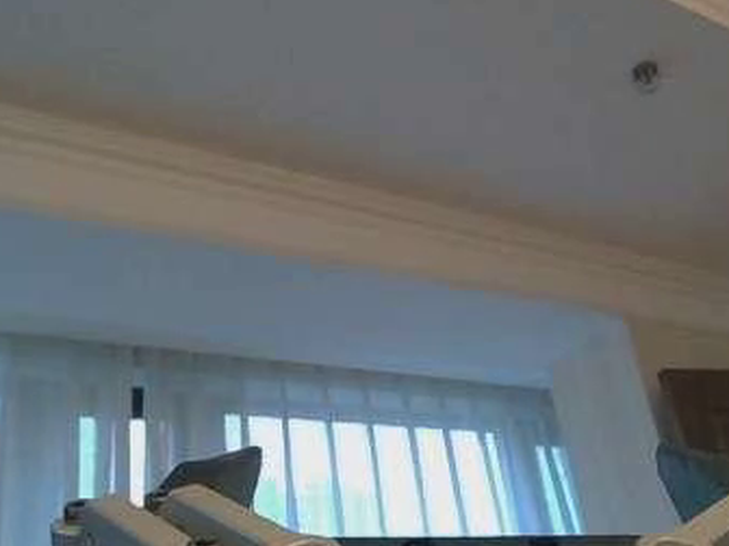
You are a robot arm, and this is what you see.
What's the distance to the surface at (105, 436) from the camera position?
The camera is separated from the surface at (105, 436) by 268 cm.

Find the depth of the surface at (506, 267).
The estimated depth of the surface at (506, 267) from the camera is 254 cm.

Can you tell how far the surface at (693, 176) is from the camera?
The z-distance from the camera to the surface at (693, 176) is 246 cm.

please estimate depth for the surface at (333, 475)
The range from the camera to the surface at (333, 475) is 303 cm.

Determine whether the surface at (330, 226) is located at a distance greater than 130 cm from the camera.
yep

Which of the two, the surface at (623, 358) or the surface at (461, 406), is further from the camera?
In terms of distance to the camera, between the surface at (623, 358) and the surface at (461, 406) the larger belongs to the surface at (461, 406).

